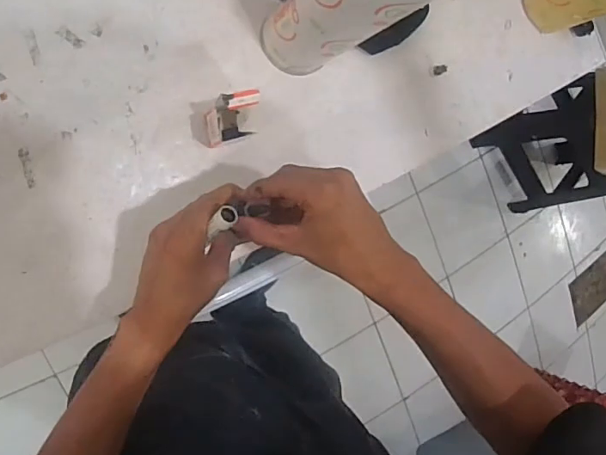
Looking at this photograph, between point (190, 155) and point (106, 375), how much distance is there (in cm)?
26.5

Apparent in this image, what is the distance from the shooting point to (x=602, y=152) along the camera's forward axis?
3.959 feet

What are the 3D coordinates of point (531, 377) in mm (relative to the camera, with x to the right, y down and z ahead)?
(191, 124, 395)

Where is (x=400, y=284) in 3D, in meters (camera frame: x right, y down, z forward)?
(0.078, 0.046, 0.416)

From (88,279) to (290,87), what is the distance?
0.319 meters

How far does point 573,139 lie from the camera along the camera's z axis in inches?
61.59

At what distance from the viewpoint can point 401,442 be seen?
1675 mm

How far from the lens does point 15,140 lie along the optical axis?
498 mm

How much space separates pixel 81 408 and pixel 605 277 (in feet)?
6.751

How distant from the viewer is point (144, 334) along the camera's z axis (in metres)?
0.418

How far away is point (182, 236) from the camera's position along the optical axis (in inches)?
16.51

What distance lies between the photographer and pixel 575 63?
78.6 centimetres

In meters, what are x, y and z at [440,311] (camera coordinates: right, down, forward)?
(0.112, 0.068, 0.415)

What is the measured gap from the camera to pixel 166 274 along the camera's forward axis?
418 mm

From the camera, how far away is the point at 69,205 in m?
0.527
